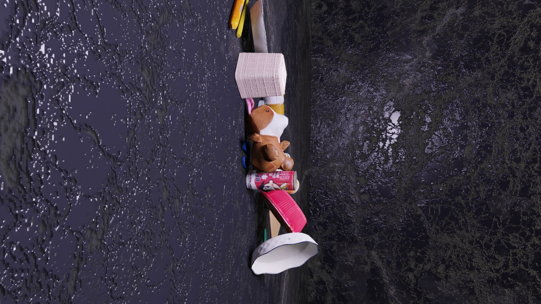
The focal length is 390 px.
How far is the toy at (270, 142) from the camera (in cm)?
102.2
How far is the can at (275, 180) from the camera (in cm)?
105.4
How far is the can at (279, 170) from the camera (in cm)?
130.3
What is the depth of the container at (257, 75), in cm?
96.8
